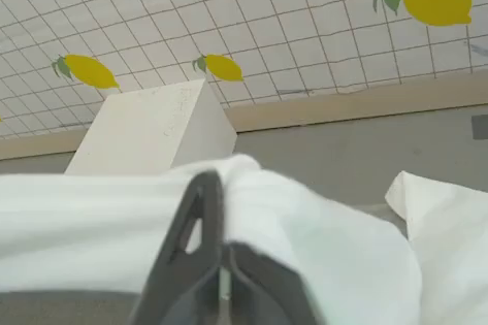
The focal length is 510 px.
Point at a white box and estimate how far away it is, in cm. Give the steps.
Pixel: (156, 129)
Edge pixels: (82, 141), (228, 118)
Span in pixels = sqrt((228 - 82)**2 + (141 - 118)**2) = 148 px
Actual span ~ 26.3 cm
Depth = focal length * actual span / span in pixels = 510 * 26.3 / 148 = 90.6 cm
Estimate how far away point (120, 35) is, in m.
0.857
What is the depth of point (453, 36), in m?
0.692
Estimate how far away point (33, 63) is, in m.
0.968
